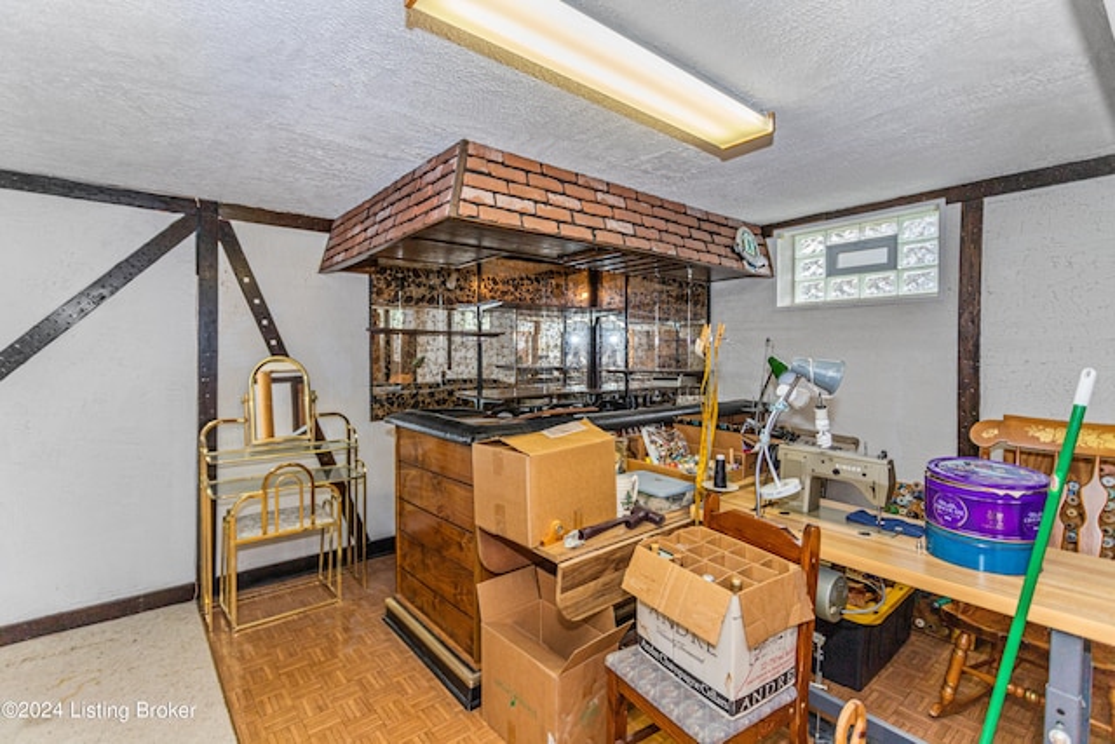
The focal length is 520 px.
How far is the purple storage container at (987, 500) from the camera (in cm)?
159.6
